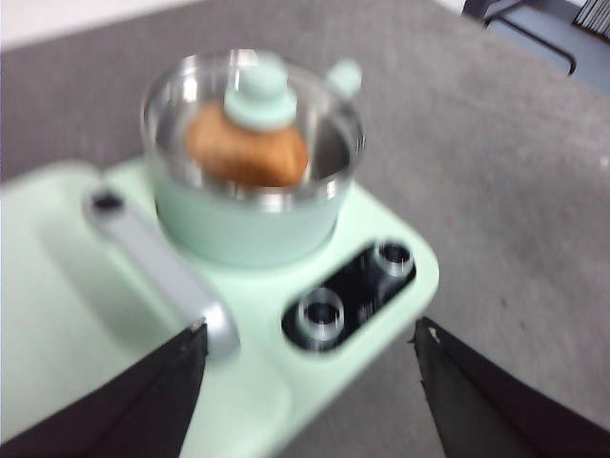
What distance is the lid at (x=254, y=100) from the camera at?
29 cm

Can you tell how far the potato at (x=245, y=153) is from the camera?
31 cm

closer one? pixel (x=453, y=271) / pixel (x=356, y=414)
pixel (x=356, y=414)

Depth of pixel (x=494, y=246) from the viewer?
47 cm

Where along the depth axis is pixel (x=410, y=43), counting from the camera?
70 cm

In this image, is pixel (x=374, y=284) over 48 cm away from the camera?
no

